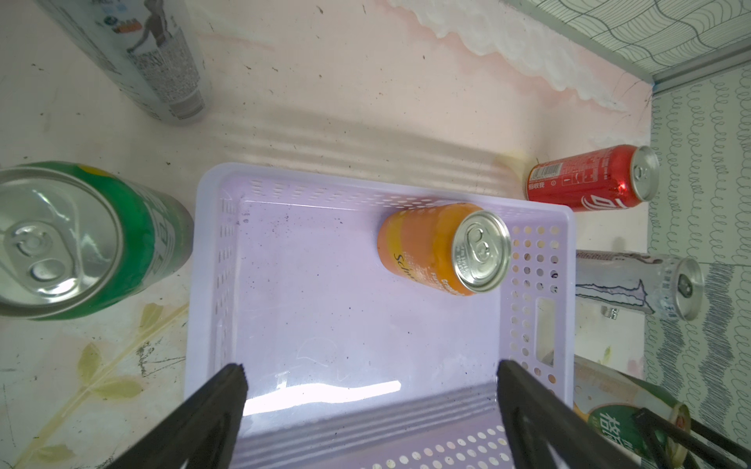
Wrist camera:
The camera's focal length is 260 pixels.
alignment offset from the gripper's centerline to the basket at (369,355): 0.2 centimeters left, 14.6 centimeters down
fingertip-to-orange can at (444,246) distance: 10.3 centimeters
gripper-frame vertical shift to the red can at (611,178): 0.8 centimeters up
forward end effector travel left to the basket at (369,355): 12.6 centimeters
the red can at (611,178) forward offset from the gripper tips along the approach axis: 20.3 centimeters
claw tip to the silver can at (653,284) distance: 29.7 centimeters
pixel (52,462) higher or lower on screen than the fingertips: lower
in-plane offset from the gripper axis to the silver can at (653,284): 25.9 centimeters right, 6.4 centimeters down
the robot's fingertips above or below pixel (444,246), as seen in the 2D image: below
